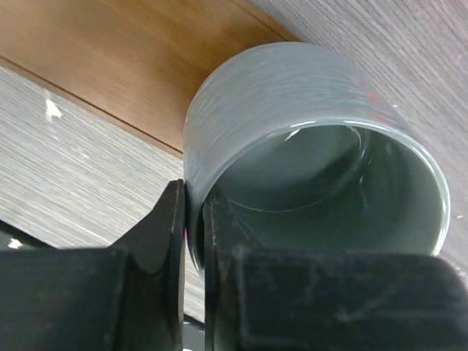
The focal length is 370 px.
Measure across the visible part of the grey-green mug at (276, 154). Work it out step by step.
Real size ≈ 8.1 cm
Edge pixels: (184, 162), (420, 144)
Apparent size = √((420 − 184)² + (162 − 144)²) = 237 px
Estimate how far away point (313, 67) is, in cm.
14.6
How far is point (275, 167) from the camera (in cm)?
20.4
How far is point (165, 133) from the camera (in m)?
0.228
